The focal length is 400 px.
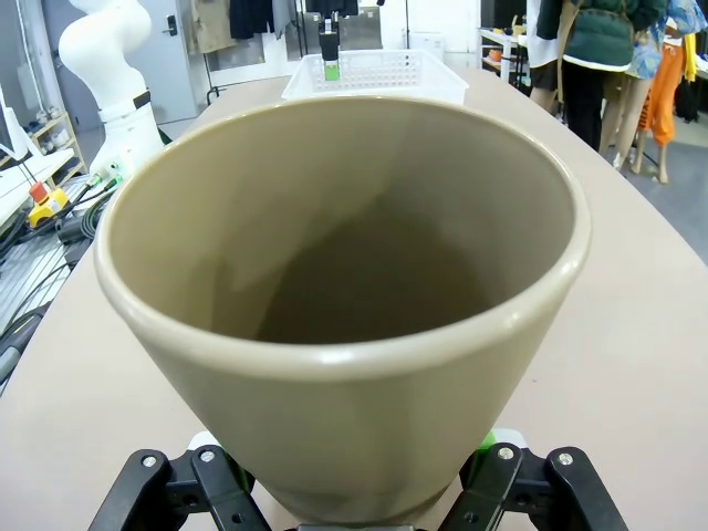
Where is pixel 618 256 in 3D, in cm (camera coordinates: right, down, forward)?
(21.9, -2.0, 28.5)

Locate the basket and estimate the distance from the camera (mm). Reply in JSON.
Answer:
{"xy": [377, 72], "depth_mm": 644}

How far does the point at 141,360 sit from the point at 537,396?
0.248 m

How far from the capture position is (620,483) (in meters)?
0.155

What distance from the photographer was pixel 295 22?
10.474 feet

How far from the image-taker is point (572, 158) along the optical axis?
1.384 ft

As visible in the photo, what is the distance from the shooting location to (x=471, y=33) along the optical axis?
3257 mm

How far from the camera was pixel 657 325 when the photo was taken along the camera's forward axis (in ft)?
0.747

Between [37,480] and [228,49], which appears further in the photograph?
[228,49]

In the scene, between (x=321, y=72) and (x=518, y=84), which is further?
(x=518, y=84)

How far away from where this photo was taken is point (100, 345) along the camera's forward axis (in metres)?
0.248

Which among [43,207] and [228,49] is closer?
[43,207]

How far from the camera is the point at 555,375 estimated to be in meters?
0.211

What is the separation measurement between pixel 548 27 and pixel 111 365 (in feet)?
6.655

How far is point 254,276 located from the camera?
119mm

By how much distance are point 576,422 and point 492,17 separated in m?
4.056

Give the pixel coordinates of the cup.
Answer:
(343,333)

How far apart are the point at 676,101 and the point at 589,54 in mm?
3206

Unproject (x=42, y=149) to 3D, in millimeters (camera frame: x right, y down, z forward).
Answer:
(-2330, -963, 2205)
